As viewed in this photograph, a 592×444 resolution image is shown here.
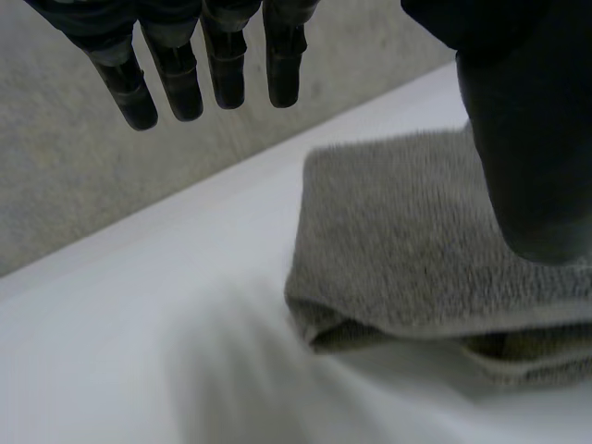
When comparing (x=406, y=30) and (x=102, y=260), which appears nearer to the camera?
(x=102, y=260)

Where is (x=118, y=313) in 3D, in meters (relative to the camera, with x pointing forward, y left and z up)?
(0.369, 0.182, -0.090)

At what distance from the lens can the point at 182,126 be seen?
0.67 meters

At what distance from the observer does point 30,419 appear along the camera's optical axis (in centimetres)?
27.6

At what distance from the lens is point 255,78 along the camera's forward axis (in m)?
0.71

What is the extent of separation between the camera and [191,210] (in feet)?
1.87

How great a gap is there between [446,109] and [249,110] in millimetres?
364

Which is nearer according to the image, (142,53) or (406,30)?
(142,53)

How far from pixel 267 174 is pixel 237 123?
0.18 metres

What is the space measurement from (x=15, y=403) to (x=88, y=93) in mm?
474

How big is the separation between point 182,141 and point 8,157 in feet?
0.88

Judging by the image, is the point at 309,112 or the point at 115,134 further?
the point at 309,112

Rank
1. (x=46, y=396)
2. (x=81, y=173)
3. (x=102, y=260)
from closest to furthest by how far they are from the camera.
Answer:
(x=46, y=396), (x=102, y=260), (x=81, y=173)

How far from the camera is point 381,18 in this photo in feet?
2.62

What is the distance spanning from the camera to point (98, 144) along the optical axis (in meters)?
0.61

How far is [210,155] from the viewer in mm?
708

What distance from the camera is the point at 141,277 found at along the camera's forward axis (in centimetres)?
42.1

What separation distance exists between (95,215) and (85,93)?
0.668 feet

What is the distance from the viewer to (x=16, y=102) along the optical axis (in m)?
0.55

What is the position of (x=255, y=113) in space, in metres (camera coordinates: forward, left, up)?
(0.727, 0.082, 0.224)

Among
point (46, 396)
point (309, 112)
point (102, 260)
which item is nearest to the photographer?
point (46, 396)

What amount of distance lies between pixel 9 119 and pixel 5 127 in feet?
0.04

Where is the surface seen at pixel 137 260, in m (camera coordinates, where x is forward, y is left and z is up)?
(0.468, 0.206, -0.046)
